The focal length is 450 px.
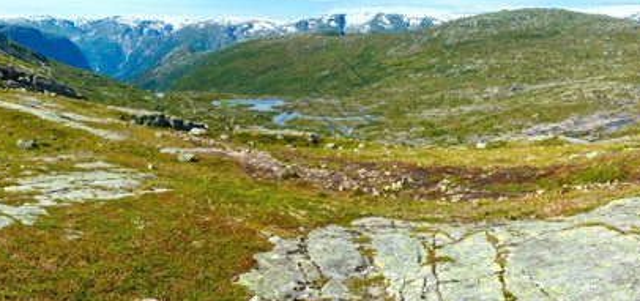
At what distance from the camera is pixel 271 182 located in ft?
184

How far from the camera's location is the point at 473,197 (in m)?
50.0

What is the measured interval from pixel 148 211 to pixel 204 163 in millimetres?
32053

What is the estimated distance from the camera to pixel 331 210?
39.4m

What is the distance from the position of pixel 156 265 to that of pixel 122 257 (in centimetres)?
194

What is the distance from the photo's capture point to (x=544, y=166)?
58.9 metres

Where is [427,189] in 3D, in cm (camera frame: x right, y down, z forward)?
(1264, 470, 5471)

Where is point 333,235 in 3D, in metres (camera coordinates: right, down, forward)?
(0.85, 6.00, 31.88)

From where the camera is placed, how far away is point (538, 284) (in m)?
19.7

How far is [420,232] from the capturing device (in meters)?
31.5

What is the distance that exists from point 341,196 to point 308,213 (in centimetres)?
1278

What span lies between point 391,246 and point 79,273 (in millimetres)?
17901

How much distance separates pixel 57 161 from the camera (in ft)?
162

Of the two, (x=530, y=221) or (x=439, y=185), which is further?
(x=439, y=185)

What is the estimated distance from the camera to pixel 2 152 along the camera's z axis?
50627 mm

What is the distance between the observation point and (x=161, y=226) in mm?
28908

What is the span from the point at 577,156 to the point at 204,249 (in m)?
54.7

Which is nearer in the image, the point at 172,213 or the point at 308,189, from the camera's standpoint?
the point at 172,213

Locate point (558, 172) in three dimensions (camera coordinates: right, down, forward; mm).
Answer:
(27158, 2544, 54071)

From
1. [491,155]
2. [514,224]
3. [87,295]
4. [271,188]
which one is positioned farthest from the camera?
[491,155]

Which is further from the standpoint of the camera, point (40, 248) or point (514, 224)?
point (514, 224)

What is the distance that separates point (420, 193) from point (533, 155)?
3413cm

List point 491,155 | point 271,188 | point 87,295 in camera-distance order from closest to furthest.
point 87,295
point 271,188
point 491,155
